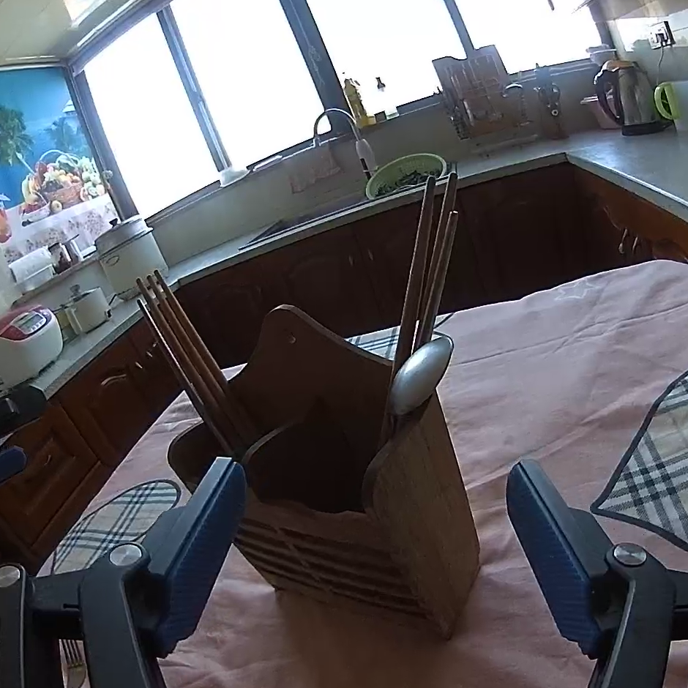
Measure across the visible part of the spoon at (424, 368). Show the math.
Actual span ≈ 3.7 cm
Endpoints: (391, 413), (448, 337)
Span in pixels = √((448 - 391)² + (413 - 337)²) = 95 px
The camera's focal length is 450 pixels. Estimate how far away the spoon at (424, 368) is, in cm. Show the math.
Depth = focal length × actual span / span in pixels = 450 × 3.7 / 95 = 17.5 cm
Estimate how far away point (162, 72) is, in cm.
189.2
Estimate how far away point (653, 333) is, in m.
0.38
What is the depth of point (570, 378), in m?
0.38
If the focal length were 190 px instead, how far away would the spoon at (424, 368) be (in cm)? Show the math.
Depth = focal length × actual span / span in pixels = 190 × 3.7 / 95 = 7.4 cm
